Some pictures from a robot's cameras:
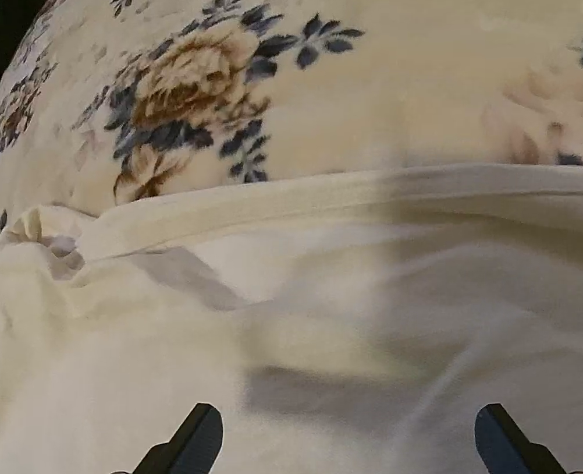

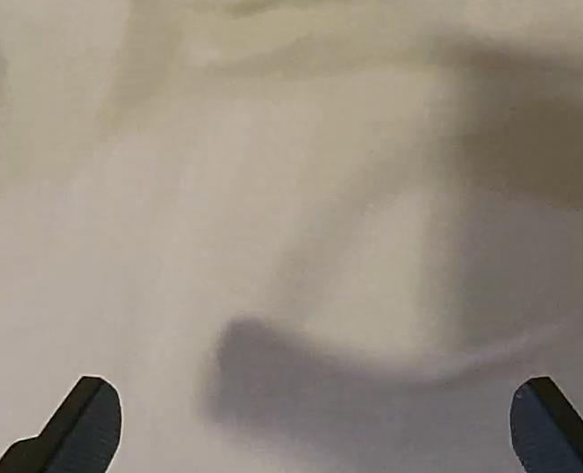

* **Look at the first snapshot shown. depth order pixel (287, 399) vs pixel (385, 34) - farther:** pixel (385, 34)
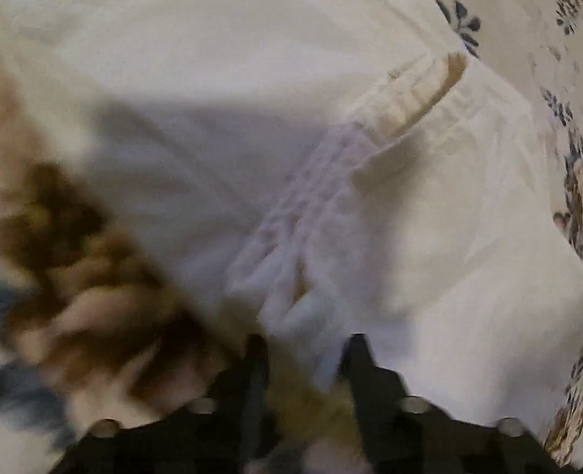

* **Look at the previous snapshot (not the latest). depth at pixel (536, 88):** 15.3 cm
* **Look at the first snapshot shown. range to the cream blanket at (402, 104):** 17.9 cm
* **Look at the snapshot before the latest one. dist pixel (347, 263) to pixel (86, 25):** 13.9 cm
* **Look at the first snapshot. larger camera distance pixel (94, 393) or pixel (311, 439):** pixel (94, 393)
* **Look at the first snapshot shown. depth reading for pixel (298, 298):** 15.1 cm
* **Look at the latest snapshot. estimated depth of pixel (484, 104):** 18.3 cm
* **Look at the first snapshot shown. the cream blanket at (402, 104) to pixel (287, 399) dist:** 15.9 cm
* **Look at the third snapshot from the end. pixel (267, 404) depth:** 14.0 cm
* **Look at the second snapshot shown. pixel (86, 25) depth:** 19.7 cm
